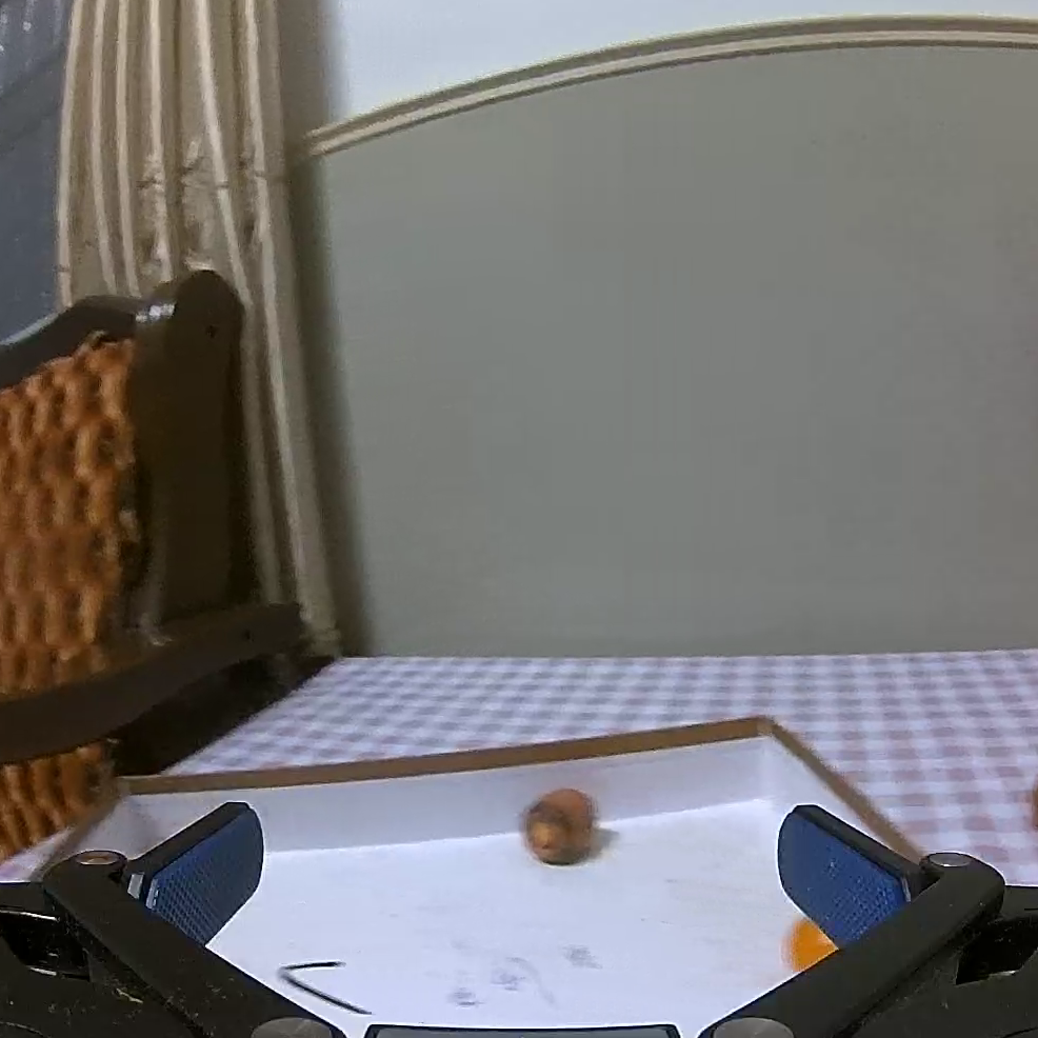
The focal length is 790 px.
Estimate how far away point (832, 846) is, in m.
0.116
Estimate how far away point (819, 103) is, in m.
0.534
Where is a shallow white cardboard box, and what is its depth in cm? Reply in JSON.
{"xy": [693, 774], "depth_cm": 36.7}
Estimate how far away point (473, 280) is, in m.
0.679
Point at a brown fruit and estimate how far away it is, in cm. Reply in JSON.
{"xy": [561, 823], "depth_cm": 33.1}
